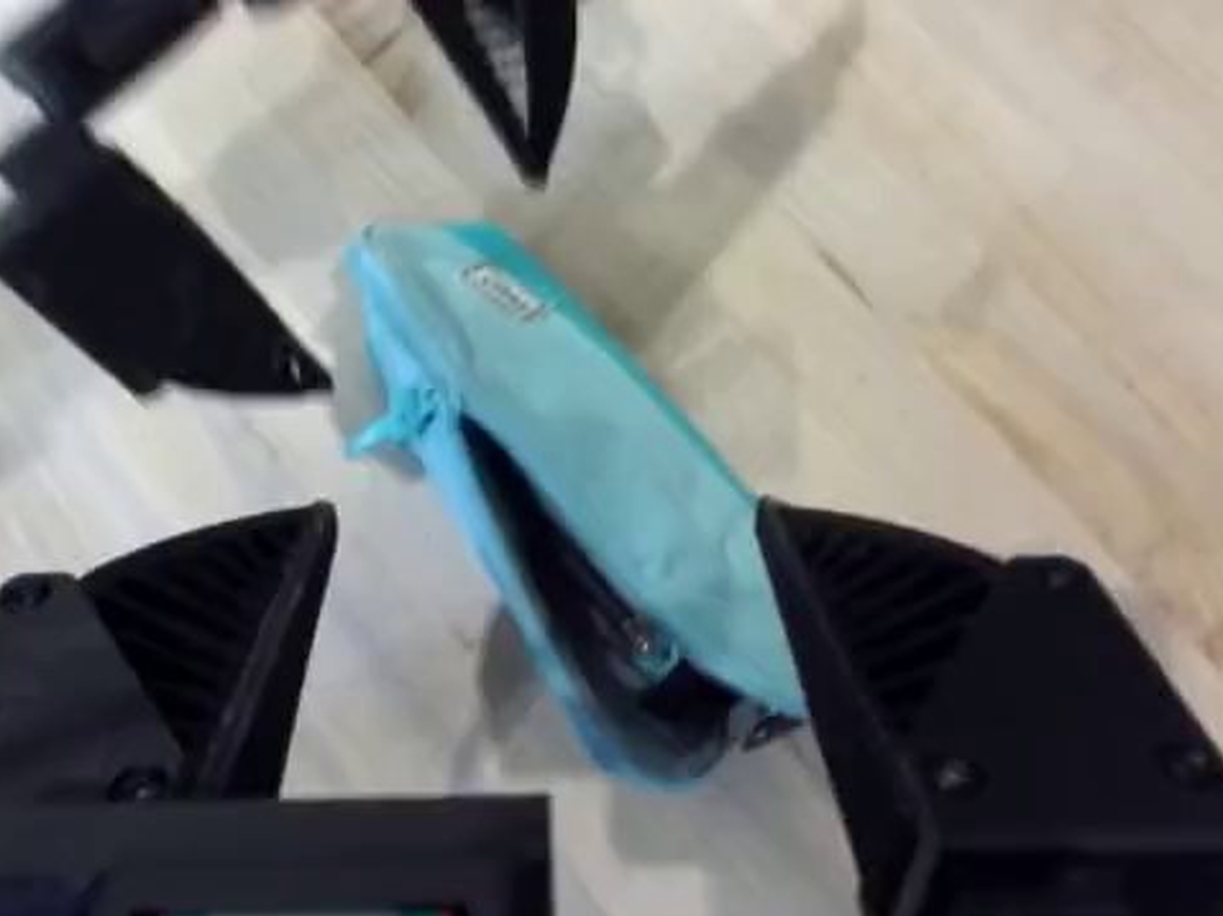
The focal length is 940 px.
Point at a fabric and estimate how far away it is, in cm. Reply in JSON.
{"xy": [500, 359], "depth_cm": 31.3}
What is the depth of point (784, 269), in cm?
37.2
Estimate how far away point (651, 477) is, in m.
0.300
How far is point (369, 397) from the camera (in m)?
0.402
